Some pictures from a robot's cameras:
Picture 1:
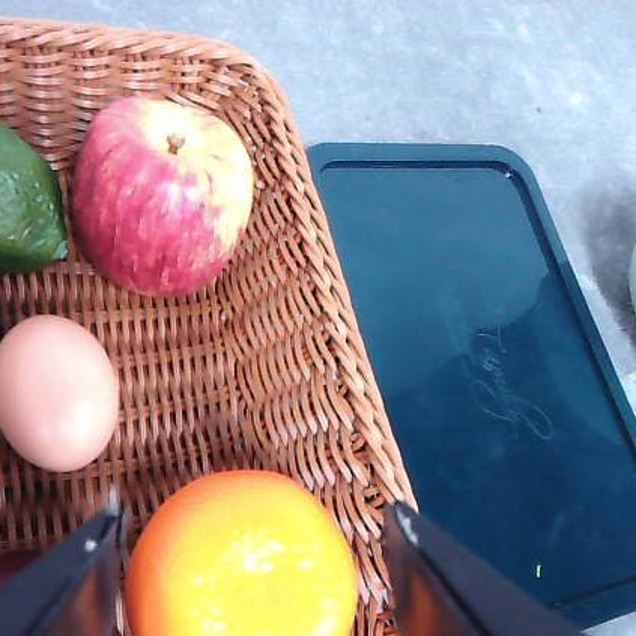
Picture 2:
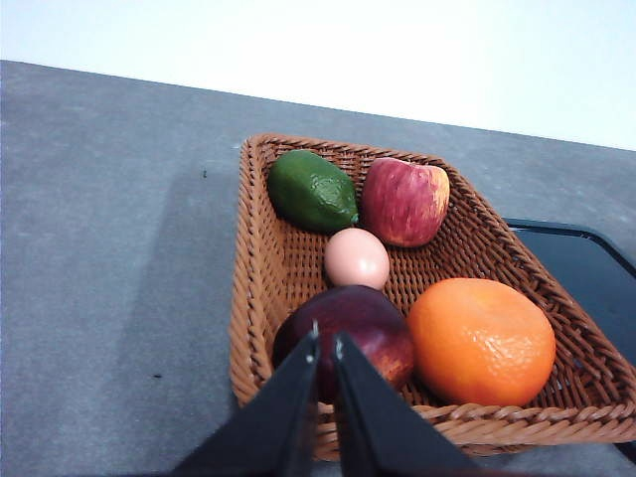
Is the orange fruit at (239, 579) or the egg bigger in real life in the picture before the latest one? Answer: The orange fruit
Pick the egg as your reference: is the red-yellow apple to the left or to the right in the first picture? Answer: Right
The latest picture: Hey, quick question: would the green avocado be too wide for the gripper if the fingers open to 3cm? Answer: Yes
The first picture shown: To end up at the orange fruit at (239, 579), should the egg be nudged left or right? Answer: Right
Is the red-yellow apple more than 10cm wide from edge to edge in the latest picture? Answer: No
